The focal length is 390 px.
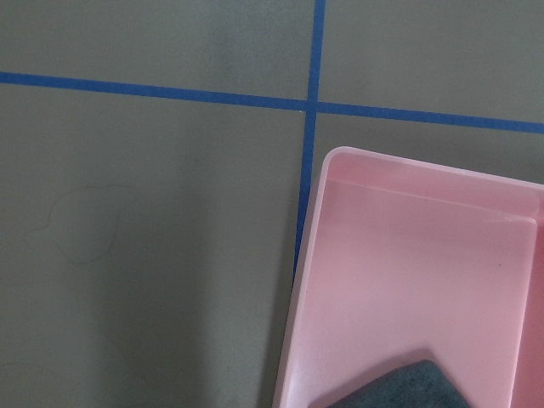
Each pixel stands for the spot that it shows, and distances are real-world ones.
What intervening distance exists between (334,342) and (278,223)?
121 millimetres

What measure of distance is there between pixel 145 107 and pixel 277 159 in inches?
5.18

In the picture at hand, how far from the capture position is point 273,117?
14.64 inches

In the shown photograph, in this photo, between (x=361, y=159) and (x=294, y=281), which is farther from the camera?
(x=294, y=281)

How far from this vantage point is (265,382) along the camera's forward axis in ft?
1.185

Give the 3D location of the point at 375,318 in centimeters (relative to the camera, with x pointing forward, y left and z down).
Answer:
(36.8, -9.6, 10.8)

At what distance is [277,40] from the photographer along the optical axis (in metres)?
0.375

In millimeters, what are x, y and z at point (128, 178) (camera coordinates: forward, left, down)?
(362, 133, -23)

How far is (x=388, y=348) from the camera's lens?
36.8cm

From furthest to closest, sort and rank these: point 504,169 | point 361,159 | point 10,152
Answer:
1. point 504,169
2. point 10,152
3. point 361,159

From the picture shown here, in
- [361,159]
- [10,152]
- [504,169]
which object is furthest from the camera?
[504,169]

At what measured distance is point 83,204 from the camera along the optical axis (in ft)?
1.178

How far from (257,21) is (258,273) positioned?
0.238 m

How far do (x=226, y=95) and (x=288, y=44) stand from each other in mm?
77

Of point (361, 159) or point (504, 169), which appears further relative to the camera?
point (504, 169)

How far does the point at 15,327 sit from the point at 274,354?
9.25 inches

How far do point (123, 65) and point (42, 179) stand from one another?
0.128 metres

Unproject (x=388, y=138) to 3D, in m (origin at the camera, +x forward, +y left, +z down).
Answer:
(0.378, -0.111, -0.062)

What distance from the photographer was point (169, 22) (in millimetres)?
370

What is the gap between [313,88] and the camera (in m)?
0.375

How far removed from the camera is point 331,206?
14.56 inches

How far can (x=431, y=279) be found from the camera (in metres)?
0.373

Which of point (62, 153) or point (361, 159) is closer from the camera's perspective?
point (361, 159)
